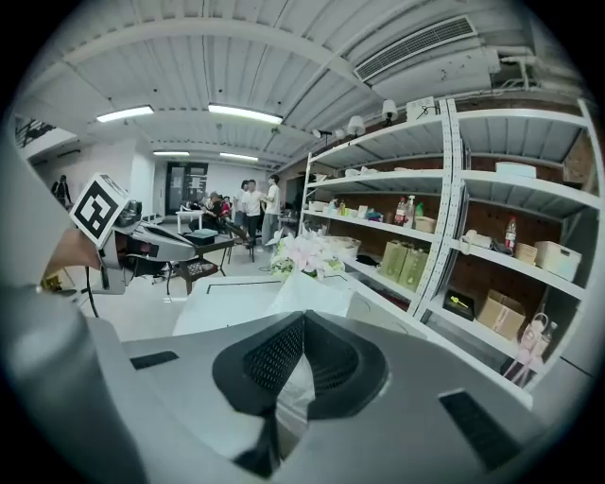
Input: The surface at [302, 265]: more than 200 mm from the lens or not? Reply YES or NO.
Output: YES
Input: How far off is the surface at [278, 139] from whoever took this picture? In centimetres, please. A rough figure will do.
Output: Roughly 337 cm.
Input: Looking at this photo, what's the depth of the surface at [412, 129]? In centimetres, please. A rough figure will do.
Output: The depth is 78 cm.
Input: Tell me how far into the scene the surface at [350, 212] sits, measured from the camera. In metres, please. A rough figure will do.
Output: The depth is 1.47 m.
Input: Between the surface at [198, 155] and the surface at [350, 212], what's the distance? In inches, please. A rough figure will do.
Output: approx 219 in
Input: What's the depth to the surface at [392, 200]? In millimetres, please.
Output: Roughly 1559 mm from the viewpoint.
